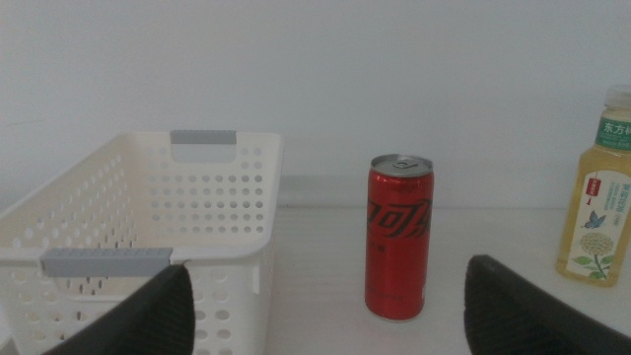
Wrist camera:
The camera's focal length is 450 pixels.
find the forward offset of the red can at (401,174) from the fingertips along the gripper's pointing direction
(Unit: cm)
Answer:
23.0
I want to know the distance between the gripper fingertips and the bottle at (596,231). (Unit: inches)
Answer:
17.0
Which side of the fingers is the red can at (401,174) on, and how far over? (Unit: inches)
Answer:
right by 2.5
